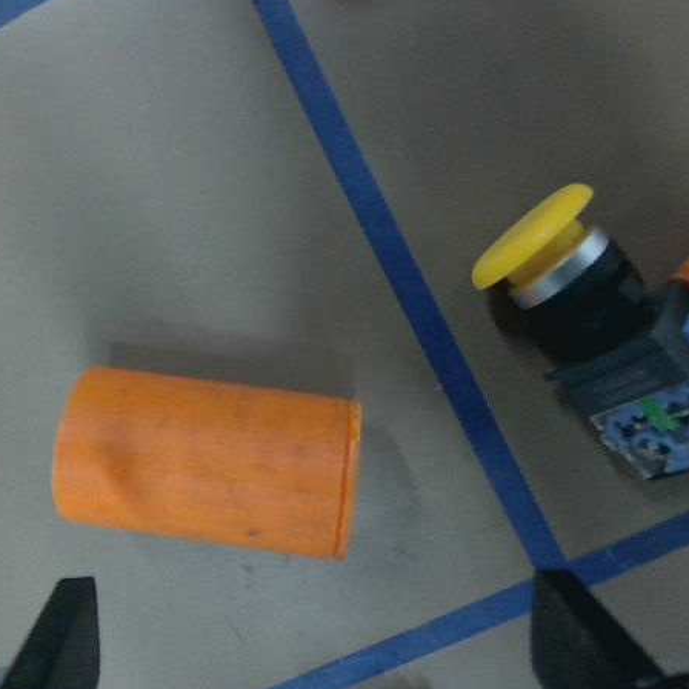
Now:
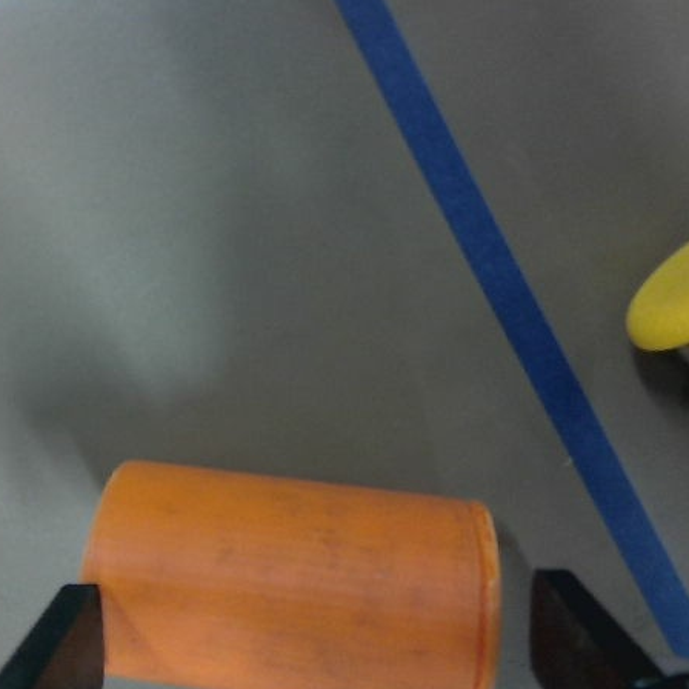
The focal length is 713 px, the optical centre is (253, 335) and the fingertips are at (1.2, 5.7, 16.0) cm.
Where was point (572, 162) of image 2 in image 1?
[442, 155]
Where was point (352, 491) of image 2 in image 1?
[264, 386]
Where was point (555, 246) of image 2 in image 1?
[429, 219]
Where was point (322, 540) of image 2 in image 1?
[235, 414]
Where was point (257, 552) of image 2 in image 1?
[187, 420]
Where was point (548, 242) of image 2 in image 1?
[423, 215]
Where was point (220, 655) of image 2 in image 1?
[157, 495]
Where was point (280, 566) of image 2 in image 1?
[203, 429]
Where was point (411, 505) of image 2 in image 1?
[304, 395]
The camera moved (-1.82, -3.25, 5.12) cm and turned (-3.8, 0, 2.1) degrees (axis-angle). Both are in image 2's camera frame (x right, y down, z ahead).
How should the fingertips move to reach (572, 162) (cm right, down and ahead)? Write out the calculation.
Same point in image 1: (442, 155)
Lens distortion: small
Corrected for the turn = (442, 155) rotated by (3.8, 0, -2.1) degrees = (438, 97)
Parallax in x = 438 − 572 = -134 px
Pixels from centre = 438 − 253 = 185 px
Depth = (focal length × move right − pixels from centre × move ahead) / parallax = (713 × (-1.82) − 185 × 5.12) / (-134) = (-1297.66 − 947.2) / (-134) = -2244.86 / (-134) = 16.8 cm
Right of the camera = (x − centre x) × depth / focal length = (572 − 253) × 16.8 / 713 = 7.5 cm
Down from the camera = (y − centre y) × depth / focal length = (162 − 335) × 16.8 / 713 = -4.1 cm
Offset = (right, down, depth) − fingertips = (7.5, -4.1, 16.8) − (1.2, 5.7, 16.0) = (6.3, -9.8, 0.8) cm
If I closed now, would that point be between the fingertips? no
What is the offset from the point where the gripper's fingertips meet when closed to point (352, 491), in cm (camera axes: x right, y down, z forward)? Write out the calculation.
Same point in image 1: (264, 386)
Lens distortion: small
Corrected for the turn = (264, 386) rotated by (3.8, 0, -2.1) degrees = (265, 338)
Parallax in y = 338 − 491 = -153 px
Pixels from centre = 338 − 335 = 3 px
Depth = (focal length × move down − pixels from centre × move ahead) / parallax = (713 × (-3.25) − 3 × 5.12) / (-153) = (-2317.25 − 15.36) / (-153) = -2332.61 / (-153) = 15.2 cm
Right of the camera = (x − centre x) × depth / focal length = (352 − 253) × 15.2 / 713 = 2.1 cm
Down from the camera = (y − centre y) × depth / focal length = (491 − 335) × 15.2 / 713 = 3.3 cm
Offset = (right, down, depth) − fingertips = (2.1, 3.3, 15.2) − (1.2, 5.7, 16.0) = (0.9, -2.4, -0.8) cm
If I closed now, would that point be between the fingertips? no
